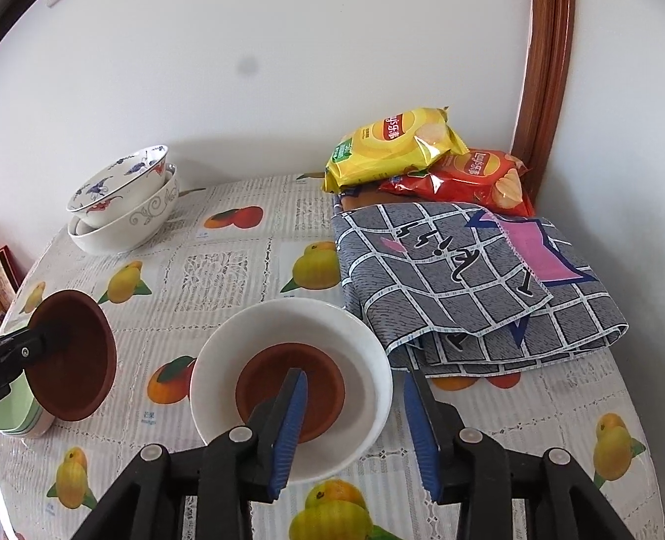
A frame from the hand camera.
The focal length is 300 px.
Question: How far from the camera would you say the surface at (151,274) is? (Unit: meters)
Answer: 0.318m

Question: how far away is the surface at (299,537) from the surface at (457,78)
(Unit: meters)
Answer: 0.601m

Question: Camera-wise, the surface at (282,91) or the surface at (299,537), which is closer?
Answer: the surface at (299,537)

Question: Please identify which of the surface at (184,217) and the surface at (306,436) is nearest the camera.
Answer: the surface at (306,436)

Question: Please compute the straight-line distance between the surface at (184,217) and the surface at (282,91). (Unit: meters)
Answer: 0.241m

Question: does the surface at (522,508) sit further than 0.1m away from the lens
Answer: yes

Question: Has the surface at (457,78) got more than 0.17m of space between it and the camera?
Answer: yes

